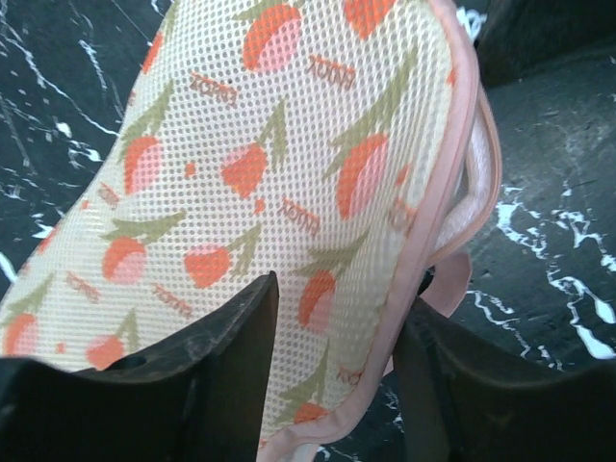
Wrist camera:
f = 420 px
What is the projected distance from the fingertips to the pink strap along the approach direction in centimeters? Around 3.3 centimeters.
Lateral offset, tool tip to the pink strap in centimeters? 5.7 centimeters right.
